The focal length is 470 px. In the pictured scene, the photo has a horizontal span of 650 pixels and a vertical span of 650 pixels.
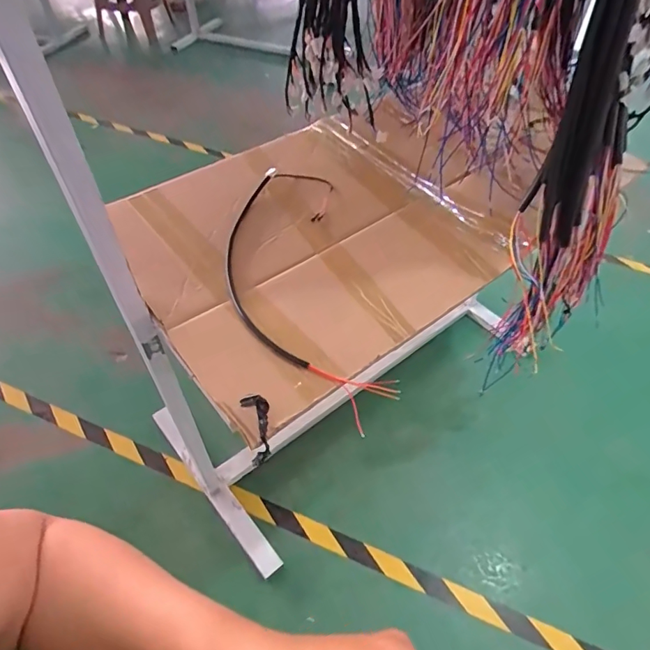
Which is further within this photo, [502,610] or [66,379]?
[66,379]

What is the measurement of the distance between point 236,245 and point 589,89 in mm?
506

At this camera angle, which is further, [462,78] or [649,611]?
[649,611]

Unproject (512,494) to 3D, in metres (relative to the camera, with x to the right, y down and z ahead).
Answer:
(0.438, 0.396, 1.086)

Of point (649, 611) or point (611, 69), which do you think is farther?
point (649, 611)

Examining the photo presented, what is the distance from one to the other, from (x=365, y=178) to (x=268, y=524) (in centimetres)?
73.9

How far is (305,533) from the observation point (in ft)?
3.306

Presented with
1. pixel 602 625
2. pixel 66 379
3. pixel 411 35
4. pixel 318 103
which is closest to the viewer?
pixel 318 103

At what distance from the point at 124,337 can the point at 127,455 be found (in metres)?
0.328

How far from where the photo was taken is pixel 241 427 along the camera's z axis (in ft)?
1.726

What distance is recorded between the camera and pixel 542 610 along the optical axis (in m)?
0.977

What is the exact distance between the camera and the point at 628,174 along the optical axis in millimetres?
799

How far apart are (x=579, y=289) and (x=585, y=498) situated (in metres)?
0.495

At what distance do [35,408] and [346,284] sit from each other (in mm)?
913

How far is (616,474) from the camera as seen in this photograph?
104.2 cm

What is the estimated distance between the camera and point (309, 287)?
66.9cm

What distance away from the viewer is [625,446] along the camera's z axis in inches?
41.29

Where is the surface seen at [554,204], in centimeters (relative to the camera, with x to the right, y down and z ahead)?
(33.5, -17.6, 68.0)

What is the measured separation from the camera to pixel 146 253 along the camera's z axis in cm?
68.7

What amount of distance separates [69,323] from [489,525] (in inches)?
47.75

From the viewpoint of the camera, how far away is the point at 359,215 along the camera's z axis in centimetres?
75.9

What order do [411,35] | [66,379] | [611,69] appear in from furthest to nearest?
[66,379] → [411,35] → [611,69]

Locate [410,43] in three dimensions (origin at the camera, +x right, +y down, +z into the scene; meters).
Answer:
(0.159, -0.523, 0.866)
